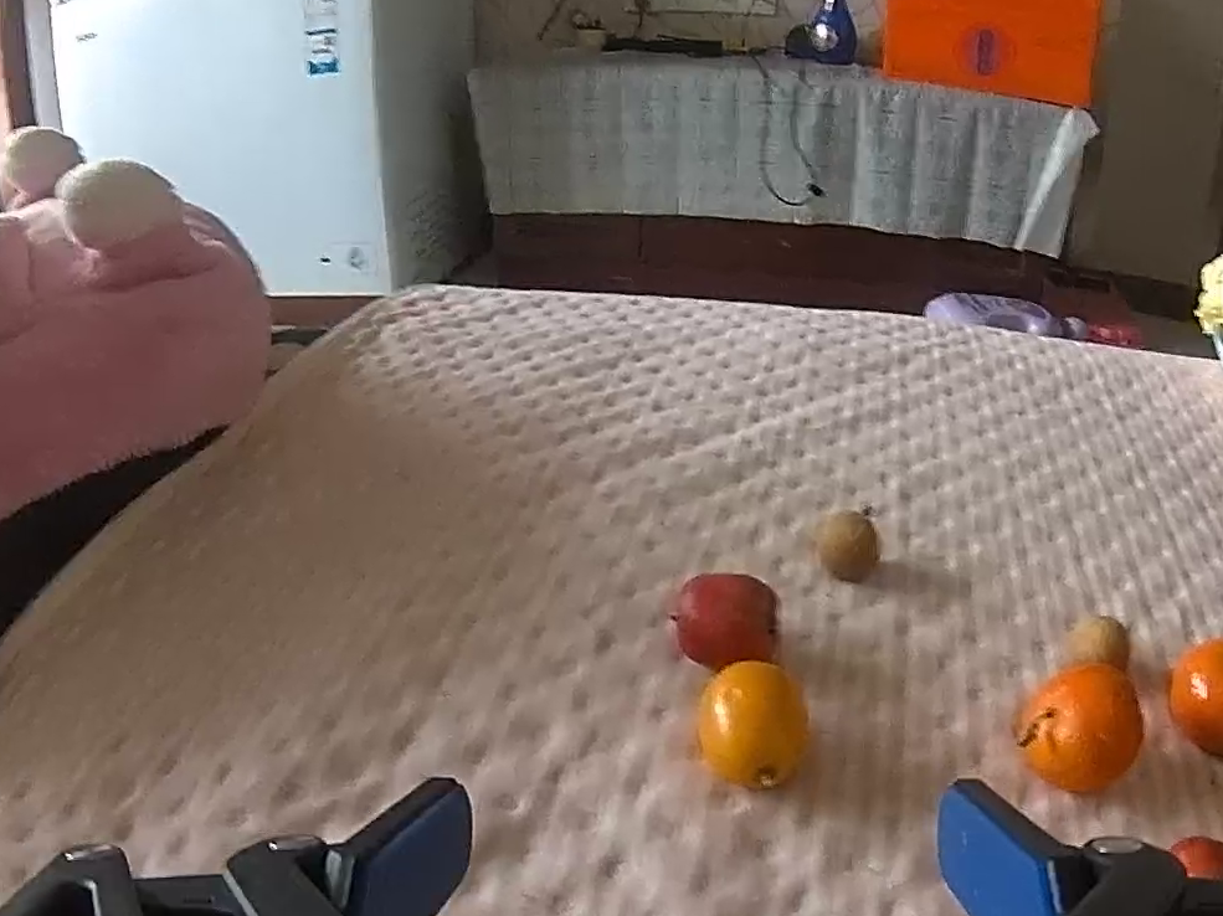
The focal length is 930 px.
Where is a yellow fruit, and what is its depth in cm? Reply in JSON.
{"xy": [746, 716], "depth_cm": 25.8}
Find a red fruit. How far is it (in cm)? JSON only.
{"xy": [725, 615], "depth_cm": 29.5}
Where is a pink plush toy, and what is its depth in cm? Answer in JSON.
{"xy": [98, 318], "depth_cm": 33.7}
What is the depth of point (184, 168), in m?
1.571
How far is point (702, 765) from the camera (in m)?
0.276
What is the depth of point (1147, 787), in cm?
26.8
